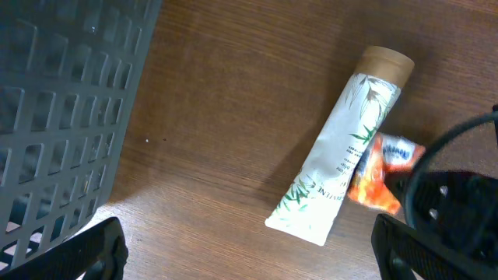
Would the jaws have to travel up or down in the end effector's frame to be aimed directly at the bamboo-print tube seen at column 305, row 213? Move down.
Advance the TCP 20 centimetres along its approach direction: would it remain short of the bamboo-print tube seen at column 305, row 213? no
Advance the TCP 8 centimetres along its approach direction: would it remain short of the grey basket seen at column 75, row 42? yes
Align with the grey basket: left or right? It's left for the grey basket.
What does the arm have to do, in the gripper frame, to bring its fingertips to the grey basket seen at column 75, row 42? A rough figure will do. Move 12 centimetres left, 6 centimetres up and 11 centimetres forward.
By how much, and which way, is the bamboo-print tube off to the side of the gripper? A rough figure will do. 6 centimetres right, more or less.
